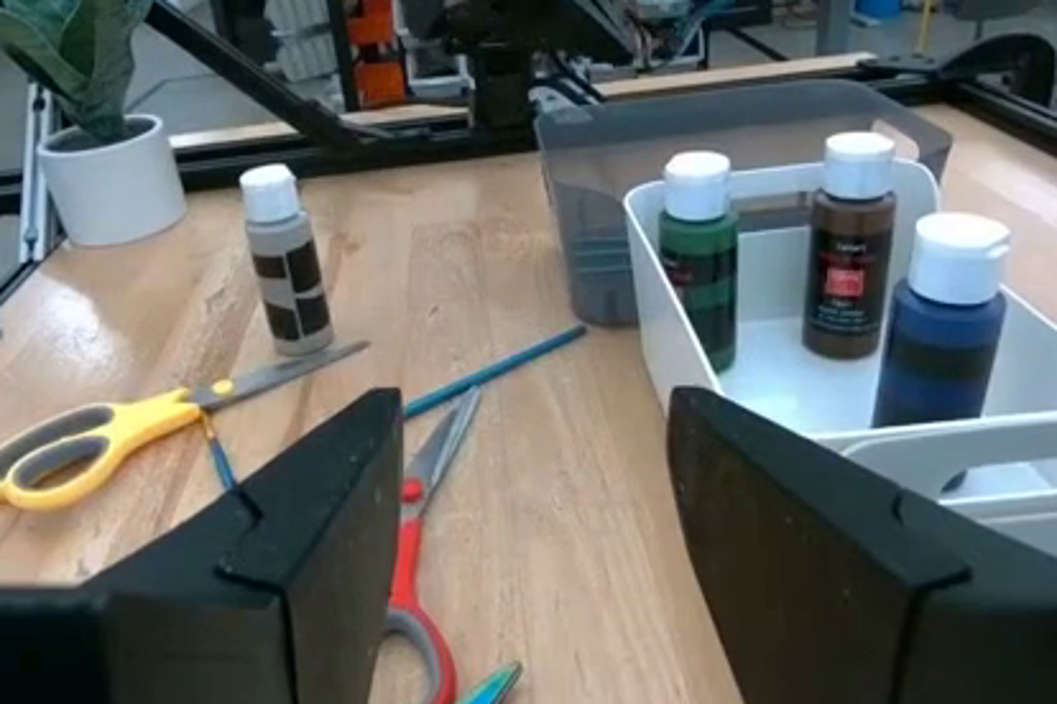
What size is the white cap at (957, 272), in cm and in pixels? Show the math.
Real size ≈ 3.1 cm
Edge pixels: (952, 305), (967, 214)
Size in pixels = √((967 - 952)² + (305 - 214)²) = 92 px
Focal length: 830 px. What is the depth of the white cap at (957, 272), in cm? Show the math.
Depth = focal length × real size / size in pixels = 830 × 3.1 / 92 = 28.0 cm
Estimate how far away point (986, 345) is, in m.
0.273
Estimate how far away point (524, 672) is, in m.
0.258
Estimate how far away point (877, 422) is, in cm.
30.6
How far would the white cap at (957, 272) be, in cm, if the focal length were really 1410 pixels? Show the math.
Depth = focal length × real size / size in pixels = 1410 × 3.1 / 92 = 47.5 cm
